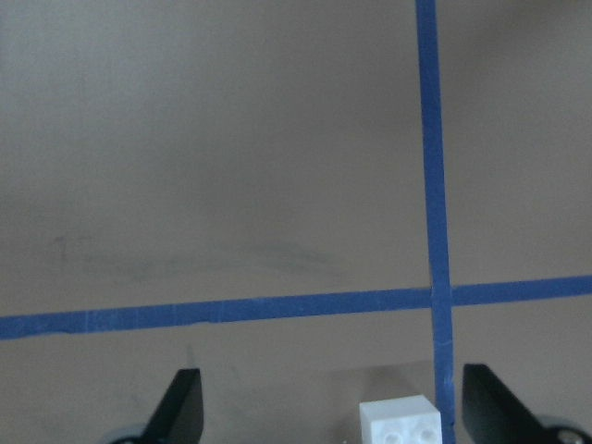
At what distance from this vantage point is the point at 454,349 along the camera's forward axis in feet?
0.688

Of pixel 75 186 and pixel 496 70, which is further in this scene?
pixel 496 70

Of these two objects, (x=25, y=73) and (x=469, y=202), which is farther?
(x=469, y=202)

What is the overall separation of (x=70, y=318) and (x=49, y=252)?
29 mm

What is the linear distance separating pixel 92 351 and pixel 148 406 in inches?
1.36

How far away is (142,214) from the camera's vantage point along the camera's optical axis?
0.188 metres

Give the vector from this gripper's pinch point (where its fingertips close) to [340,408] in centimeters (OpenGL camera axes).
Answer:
(0.8, -3.0, -4.1)

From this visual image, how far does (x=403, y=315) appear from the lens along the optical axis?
206 mm

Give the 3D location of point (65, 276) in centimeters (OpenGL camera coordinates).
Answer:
(-9.9, -2.3, -18.4)

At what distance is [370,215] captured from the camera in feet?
0.667

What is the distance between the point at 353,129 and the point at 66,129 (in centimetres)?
12.7

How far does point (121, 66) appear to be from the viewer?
0.187 m

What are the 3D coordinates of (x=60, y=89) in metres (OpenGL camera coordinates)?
(-0.102, 0.057, -0.184)

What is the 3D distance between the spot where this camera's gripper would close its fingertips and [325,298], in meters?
0.046

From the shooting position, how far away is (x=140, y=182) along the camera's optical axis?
0.188 metres

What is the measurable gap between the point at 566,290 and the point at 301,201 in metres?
0.144

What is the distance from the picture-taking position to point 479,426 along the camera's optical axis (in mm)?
132

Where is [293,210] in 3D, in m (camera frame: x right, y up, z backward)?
(-0.002, 0.005, -0.198)

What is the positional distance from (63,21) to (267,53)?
8.8 cm

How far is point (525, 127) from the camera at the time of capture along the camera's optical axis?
0.215 meters

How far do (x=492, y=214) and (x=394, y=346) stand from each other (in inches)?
3.19

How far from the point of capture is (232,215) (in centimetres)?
19.4

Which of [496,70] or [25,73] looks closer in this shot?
[25,73]

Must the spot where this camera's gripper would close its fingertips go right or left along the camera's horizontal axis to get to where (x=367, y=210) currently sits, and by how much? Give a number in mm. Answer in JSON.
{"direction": "right", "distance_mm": 21}

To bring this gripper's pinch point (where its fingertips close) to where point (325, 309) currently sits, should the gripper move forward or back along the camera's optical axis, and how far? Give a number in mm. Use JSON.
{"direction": "forward", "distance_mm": 40}
